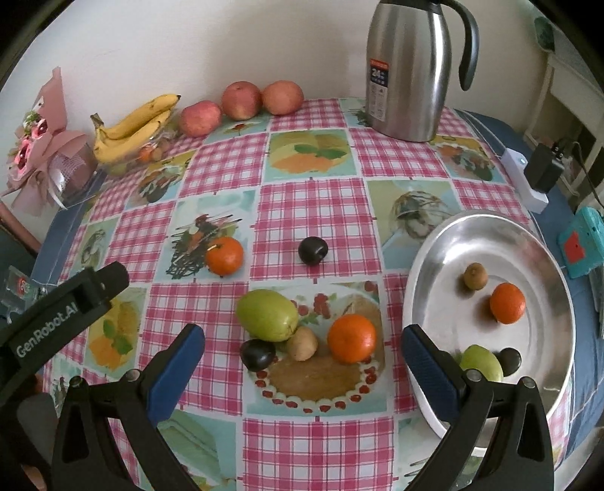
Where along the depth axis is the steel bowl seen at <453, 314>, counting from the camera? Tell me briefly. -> 0.173 m from the camera.
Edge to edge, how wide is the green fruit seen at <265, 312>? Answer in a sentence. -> That'd be about 0.048 m.
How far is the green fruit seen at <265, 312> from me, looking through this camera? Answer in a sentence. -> The depth is 0.162 m.
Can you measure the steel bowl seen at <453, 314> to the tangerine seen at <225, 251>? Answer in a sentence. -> It comes to 0.216 m.
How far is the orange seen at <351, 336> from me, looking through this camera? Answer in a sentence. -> The orange seen at <351, 336> sits about 0.153 m away.
